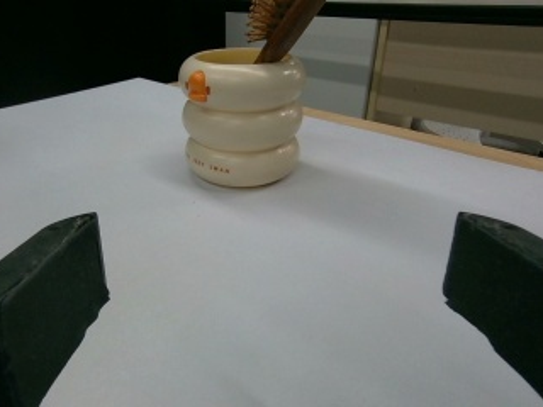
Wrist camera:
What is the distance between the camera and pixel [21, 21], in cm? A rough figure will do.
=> 114 cm
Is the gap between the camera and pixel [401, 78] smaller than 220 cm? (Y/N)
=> Y
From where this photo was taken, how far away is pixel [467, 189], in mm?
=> 321 mm
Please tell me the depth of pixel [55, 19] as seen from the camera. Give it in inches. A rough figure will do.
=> 48 in
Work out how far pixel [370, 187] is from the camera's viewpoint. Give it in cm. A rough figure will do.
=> 32 cm
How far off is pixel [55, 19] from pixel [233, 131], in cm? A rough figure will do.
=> 133 cm
